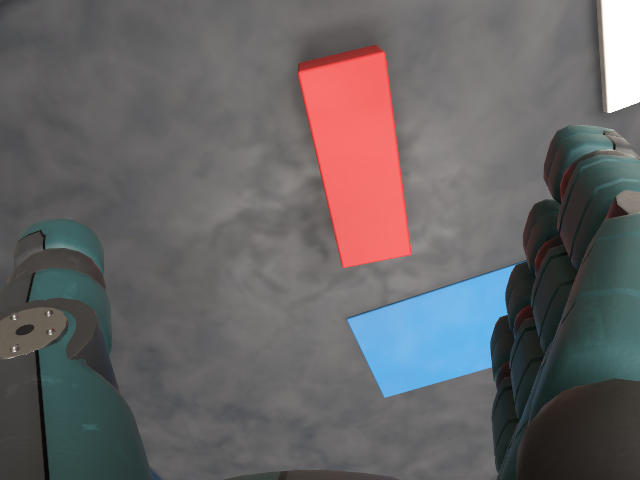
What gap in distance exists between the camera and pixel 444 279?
392 mm

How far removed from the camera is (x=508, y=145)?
1.082 feet

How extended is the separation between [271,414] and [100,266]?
0.368 m

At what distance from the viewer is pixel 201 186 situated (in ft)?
1.115

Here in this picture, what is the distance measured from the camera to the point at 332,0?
278 millimetres

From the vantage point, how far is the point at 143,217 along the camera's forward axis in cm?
35.2

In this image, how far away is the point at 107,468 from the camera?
0.266 feet

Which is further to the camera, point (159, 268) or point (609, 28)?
point (159, 268)

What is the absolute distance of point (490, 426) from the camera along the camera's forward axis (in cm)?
50.0

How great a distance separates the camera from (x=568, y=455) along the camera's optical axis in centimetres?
4.6

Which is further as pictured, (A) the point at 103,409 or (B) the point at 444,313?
(B) the point at 444,313

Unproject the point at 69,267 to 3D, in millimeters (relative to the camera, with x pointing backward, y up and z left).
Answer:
(-141, -9, 81)

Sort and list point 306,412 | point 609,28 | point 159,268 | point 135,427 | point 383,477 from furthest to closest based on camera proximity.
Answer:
point 306,412, point 159,268, point 609,28, point 135,427, point 383,477

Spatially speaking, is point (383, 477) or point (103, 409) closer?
point (383, 477)

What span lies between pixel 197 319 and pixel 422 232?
8.69 inches

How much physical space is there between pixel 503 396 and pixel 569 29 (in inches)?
10.14

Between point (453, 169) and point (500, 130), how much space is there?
0.043 meters

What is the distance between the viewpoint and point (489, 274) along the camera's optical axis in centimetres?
38.7

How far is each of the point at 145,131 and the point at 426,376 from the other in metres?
0.351

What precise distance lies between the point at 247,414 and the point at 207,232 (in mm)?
230

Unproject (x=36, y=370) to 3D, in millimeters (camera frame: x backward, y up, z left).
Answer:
(-96, -29, 63)

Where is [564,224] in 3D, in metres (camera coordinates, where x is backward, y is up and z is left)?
(-0.121, 0.004, -0.068)

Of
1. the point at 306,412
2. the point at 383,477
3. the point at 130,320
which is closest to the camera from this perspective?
the point at 383,477
